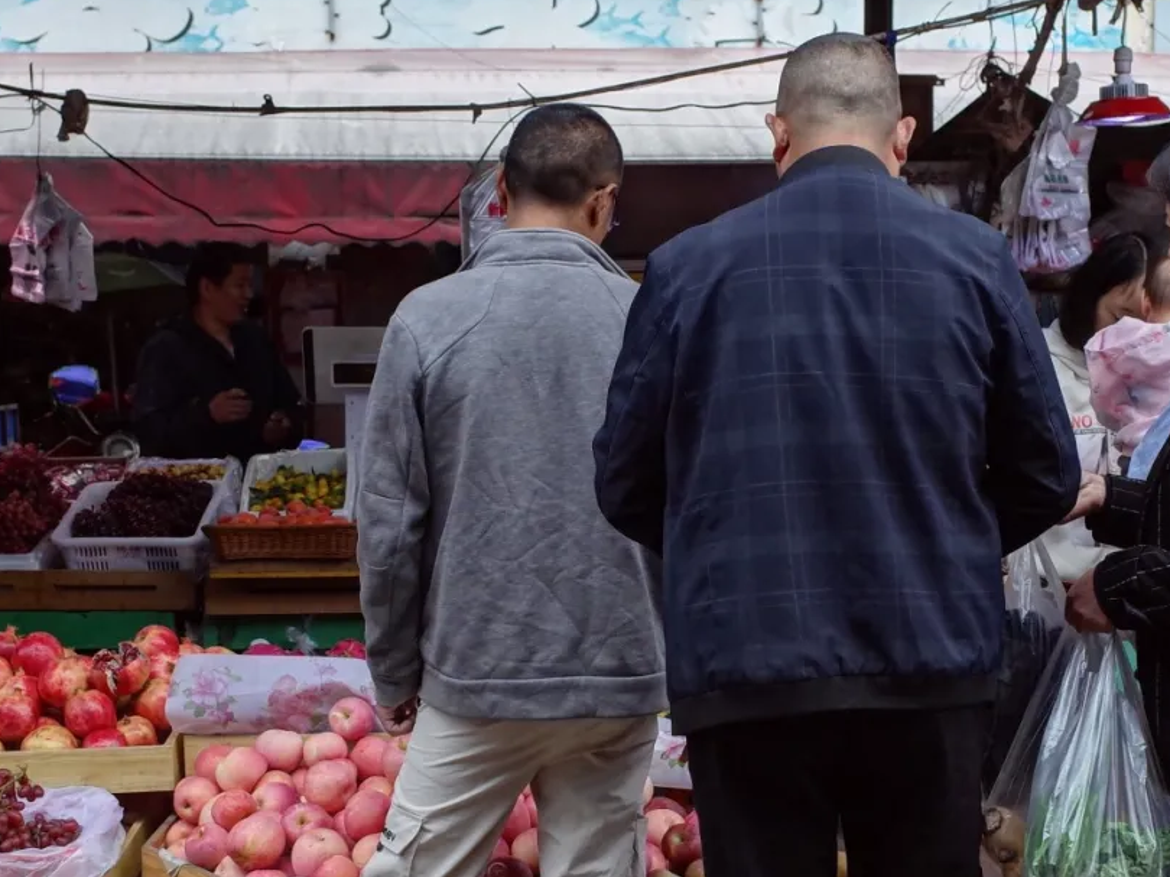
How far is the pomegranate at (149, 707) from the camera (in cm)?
432.4
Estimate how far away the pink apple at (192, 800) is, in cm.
394.1
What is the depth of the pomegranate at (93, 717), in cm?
415.2
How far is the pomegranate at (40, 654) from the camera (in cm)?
441.8
